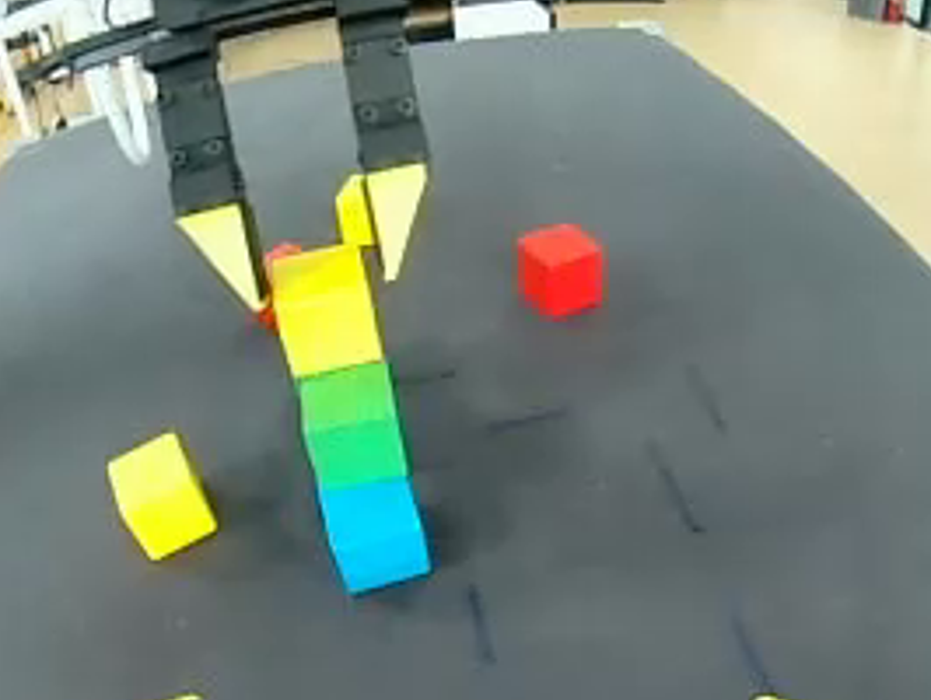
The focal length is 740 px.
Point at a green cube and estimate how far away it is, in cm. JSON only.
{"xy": [355, 442], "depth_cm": 22.8}
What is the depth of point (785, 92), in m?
2.526
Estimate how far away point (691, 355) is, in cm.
32.8
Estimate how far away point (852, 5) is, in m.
3.570
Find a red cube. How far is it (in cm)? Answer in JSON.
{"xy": [565, 267], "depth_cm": 33.4}
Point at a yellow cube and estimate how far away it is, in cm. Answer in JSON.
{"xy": [152, 477], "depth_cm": 25.3}
